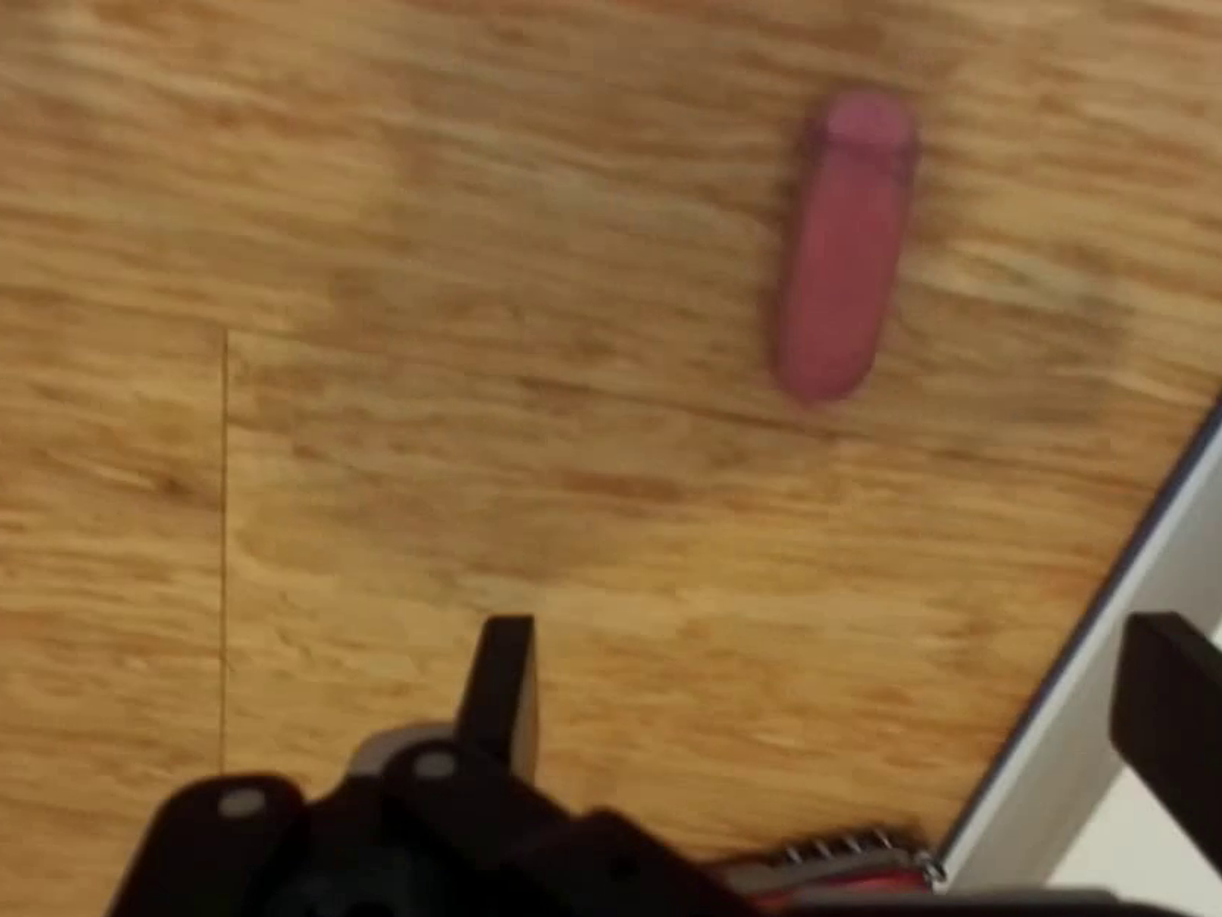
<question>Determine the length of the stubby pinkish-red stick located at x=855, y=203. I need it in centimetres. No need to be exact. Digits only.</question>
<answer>6</answer>
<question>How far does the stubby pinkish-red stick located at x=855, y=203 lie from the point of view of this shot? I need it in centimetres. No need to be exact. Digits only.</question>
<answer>20</answer>
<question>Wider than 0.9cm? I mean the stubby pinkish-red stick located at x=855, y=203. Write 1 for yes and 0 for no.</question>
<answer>1</answer>
